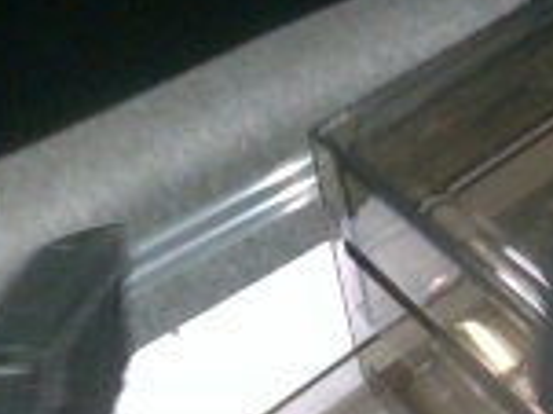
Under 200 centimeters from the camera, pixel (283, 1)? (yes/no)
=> Yes.
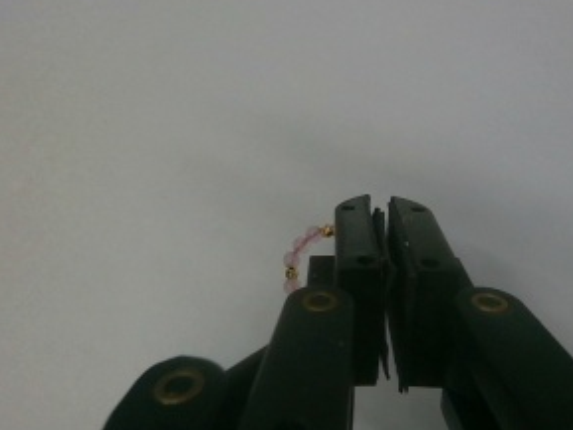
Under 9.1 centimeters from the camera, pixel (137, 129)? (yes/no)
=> No.
